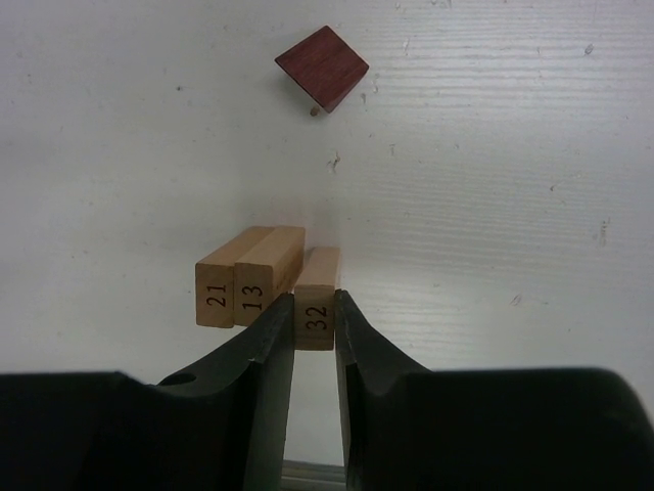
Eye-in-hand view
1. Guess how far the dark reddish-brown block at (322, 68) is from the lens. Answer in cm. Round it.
about 18 centimetres
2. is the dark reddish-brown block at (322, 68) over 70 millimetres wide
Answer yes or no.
no
